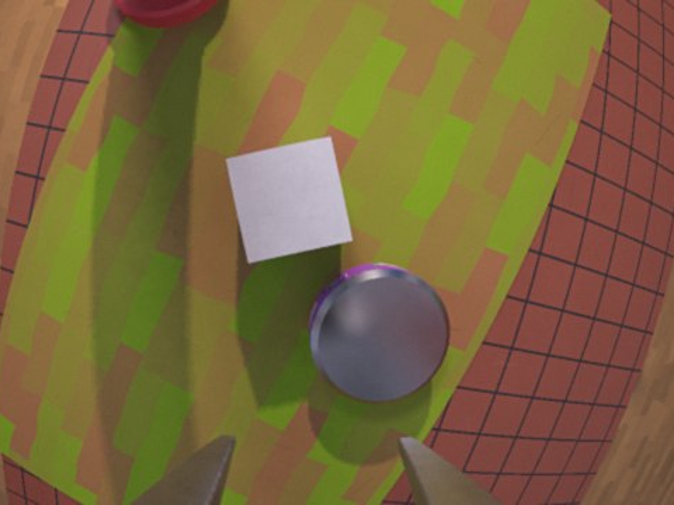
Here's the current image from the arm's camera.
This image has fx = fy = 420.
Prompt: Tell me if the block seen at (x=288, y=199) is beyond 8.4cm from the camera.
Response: Yes.

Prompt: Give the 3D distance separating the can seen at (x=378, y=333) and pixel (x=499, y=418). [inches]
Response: Approximately 5.7in.

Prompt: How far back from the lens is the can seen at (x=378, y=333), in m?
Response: Approximately 0.236m.

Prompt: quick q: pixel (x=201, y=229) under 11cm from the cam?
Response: No.

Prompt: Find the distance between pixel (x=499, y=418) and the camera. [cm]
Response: Approximately 29.3cm.

